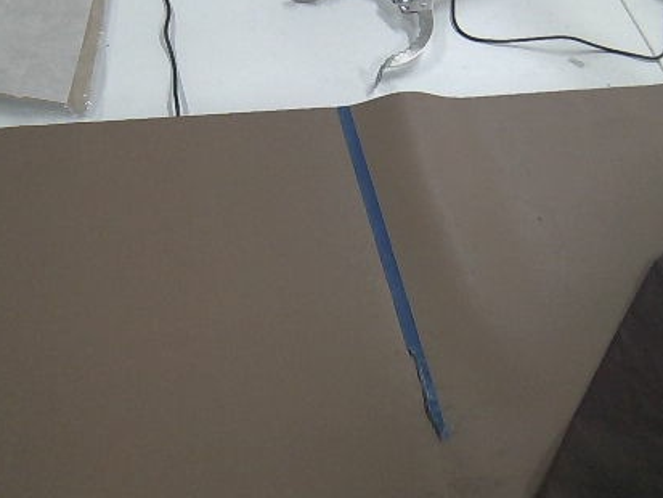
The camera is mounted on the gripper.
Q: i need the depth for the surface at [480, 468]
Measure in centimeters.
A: 43.7 cm
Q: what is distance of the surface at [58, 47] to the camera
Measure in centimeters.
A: 66.8 cm
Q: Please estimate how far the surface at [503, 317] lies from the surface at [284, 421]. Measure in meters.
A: 0.161 m
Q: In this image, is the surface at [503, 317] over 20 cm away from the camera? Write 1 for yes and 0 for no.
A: 1
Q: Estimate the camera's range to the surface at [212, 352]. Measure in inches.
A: 17.5 in
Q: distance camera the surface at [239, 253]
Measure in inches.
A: 19.0 in
